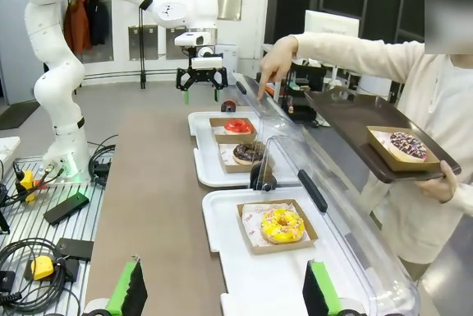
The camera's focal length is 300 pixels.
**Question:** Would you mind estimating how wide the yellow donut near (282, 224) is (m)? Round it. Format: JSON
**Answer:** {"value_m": 0.09}

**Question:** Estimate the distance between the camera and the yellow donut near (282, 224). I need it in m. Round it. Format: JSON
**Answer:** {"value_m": 0.62}

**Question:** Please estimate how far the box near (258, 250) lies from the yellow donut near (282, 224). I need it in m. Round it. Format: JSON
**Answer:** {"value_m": 0.08}

